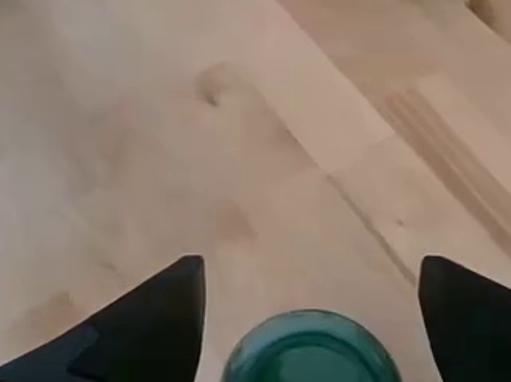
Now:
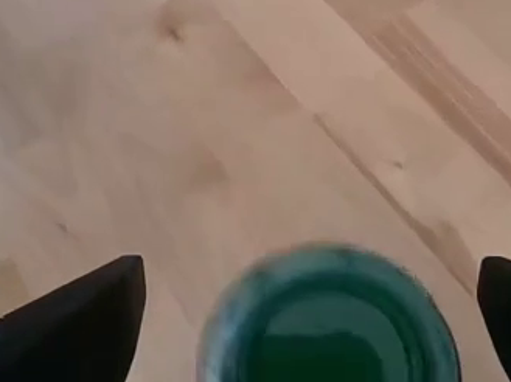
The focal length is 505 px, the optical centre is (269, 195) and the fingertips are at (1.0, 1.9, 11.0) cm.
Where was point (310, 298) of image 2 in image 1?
[300, 349]
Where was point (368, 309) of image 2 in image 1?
[341, 360]
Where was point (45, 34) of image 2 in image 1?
[103, 97]
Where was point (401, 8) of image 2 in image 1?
[411, 81]
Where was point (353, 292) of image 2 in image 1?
[330, 347]
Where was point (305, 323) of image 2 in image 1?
[295, 368]
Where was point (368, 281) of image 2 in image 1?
[342, 340]
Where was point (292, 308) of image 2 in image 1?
[287, 356]
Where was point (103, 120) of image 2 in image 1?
[148, 174]
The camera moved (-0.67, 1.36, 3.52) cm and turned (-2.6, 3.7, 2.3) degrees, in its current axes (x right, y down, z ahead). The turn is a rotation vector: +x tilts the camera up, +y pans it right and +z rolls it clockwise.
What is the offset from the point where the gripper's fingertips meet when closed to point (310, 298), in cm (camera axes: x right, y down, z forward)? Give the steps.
Same point in image 1: (300, 349)
Lens distortion: small
With the camera's turn undone = (300, 349) rotated by (2.6, -3.7, -2.3) degrees = (273, 323)
Shift in x = 273 - 310 = -37 px
Pixels from centre = 273 - 269 = 4 px
Depth = (focal length * move right - pixels from centre * move ahead) / shift = (505 * (-0.67) - 4 * 3.52) / (-37) = (-338.35 - 14.08) / (-37) = -352.43 / (-37) = 9.5 cm
Right of the camera = (x - centre x) * depth / focal length = (310 - 269) * 9.5 / 505 = 0.8 cm
Down from the camera = (y - centre y) * depth / focal length = (298 - 195) * 9.5 / 505 = 1.9 cm
Offset = (right, down, depth) - fingertips = (0.8, 1.9, 9.5) - (1.0, 1.9, 11.0) = (-0.2, 0.0, -1.5) cm
Between the fingers? yes
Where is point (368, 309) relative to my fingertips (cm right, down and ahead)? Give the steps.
Same point in image 1: (341, 360)
Lens distortion: small
With the camera's turn undone = (341, 360) rotated by (2.6, -3.7, -2.3) degrees = (313, 332)
Shift in x = 313 - 368 = -55 px
Pixels from centre = 313 - 269 = 44 px
Depth = (focal length * move right - pixels from centre * move ahead) / shift = (505 * (-0.67) - 44 * 3.52) / (-55) = (-338.35 - 154.88) / (-55) = -493.23 / (-55) = 9.0 cm
Right of the camera = (x - centre x) * depth / focal length = (368 - 269) * 9.0 / 505 = 1.8 cm
Down from the camera = (y - centre y) * depth / focal length = (309 - 195) * 9.0 / 505 = 2.0 cm
Offset = (right, down, depth) - fingertips = (1.8, 2.0, 9.0) - (1.0, 1.9, 11.0) = (0.8, 0.1, -2.0) cm
Between the fingers? yes
